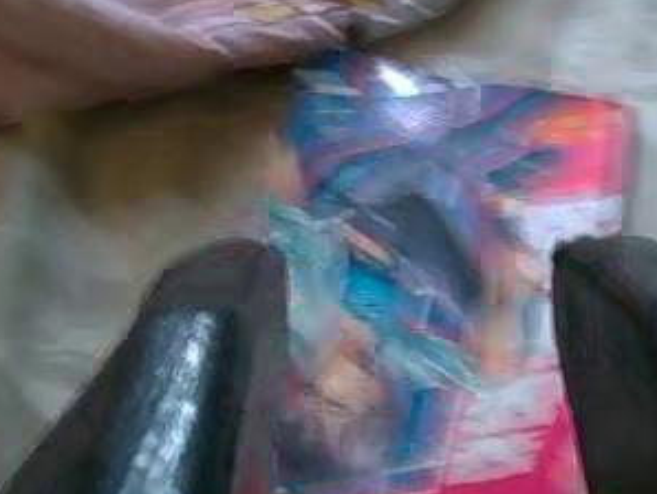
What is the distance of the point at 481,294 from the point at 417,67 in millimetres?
130

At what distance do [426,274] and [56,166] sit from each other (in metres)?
0.173

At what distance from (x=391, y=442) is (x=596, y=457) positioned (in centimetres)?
24.1

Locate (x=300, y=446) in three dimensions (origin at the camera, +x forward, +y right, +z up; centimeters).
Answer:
(32.4, -0.9, -7.2)

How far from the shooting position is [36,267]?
381 mm

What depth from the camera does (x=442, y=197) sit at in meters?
0.376

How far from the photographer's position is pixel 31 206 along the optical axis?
39.2cm

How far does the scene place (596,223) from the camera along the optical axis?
361mm

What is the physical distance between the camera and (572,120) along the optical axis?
0.391 meters

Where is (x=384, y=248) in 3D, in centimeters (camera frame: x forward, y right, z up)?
(36.5, 2.4, -0.1)

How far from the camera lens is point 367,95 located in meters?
0.408

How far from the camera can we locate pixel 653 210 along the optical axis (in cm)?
37.2

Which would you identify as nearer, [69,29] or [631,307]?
[631,307]

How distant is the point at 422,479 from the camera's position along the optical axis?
1.030 feet

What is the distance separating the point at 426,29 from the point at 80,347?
22.3 cm

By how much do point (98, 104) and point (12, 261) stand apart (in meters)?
0.084

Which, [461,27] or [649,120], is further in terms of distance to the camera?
[461,27]

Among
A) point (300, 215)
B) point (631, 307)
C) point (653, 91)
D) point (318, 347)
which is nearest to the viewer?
point (631, 307)

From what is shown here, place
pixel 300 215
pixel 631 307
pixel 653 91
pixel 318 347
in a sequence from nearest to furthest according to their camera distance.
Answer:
pixel 631 307, pixel 318 347, pixel 300 215, pixel 653 91

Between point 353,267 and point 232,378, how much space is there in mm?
292

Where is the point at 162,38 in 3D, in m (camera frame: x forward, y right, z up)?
(0.389, -0.072, 0.090)

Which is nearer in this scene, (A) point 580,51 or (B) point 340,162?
(B) point 340,162

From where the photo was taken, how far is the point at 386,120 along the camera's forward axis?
0.400 m
